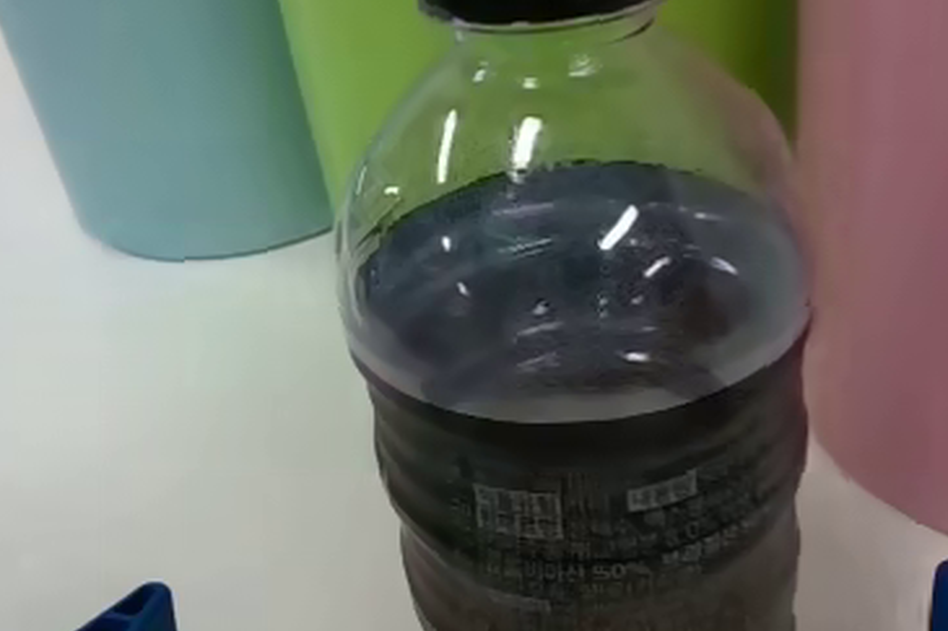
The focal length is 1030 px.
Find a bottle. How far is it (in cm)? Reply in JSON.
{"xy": [577, 302], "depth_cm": 12.3}
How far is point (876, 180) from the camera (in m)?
0.23
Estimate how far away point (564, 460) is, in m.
0.13
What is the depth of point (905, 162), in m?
0.22
